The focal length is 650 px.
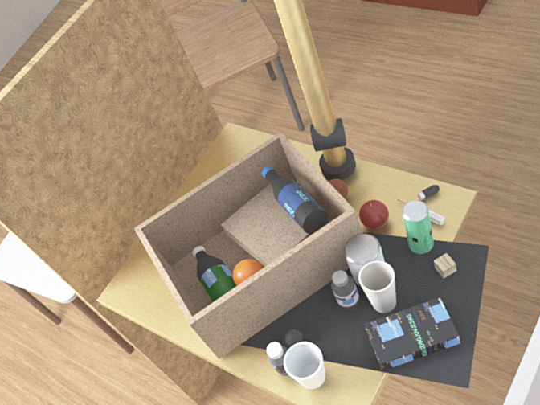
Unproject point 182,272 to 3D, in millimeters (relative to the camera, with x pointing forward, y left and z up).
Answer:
(1547, 209, -168)

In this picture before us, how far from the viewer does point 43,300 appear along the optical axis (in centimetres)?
268.9

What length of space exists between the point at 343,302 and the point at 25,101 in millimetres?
769

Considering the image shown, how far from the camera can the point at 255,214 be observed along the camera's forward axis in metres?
1.492

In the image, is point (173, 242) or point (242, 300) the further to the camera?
point (173, 242)

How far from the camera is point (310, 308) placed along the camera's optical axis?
4.592 feet

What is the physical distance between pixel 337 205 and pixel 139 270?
0.544 meters

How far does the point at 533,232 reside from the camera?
2.251m

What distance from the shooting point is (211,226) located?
1555mm

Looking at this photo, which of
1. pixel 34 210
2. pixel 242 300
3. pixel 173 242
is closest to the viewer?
pixel 242 300

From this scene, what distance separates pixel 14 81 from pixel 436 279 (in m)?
0.948

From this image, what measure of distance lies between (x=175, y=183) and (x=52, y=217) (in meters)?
0.406

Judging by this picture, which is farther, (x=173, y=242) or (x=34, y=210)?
(x=173, y=242)

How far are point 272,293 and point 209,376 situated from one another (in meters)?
0.992

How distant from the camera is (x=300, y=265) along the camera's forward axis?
52.24 inches

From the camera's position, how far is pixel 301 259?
1.314 meters

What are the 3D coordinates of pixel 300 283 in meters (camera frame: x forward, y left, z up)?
(1.366, -0.064, -0.170)

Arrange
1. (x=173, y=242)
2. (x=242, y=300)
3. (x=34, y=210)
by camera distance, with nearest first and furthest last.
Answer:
1. (x=242, y=300)
2. (x=34, y=210)
3. (x=173, y=242)

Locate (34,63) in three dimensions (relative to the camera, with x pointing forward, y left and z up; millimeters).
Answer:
(1300, 476, 281)

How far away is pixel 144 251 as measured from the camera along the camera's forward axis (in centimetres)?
162.5

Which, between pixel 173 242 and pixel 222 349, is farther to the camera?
pixel 173 242

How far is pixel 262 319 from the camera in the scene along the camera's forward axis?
1379 mm

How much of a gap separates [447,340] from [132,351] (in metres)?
1.483
